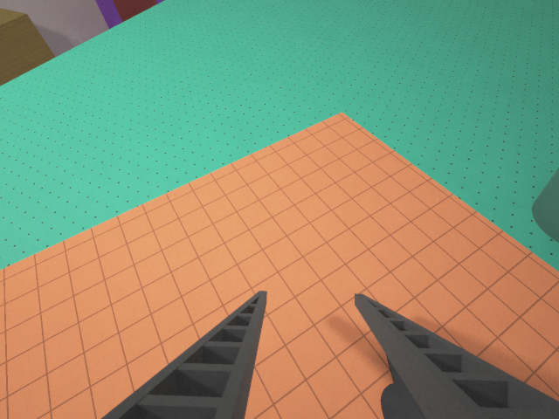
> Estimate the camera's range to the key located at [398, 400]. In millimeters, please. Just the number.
155
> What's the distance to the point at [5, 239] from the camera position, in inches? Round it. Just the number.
9
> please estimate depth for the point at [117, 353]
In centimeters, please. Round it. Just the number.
18
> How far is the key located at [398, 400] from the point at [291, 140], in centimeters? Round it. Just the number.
23
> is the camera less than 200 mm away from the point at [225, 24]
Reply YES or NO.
NO
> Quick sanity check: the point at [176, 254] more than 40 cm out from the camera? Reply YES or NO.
NO
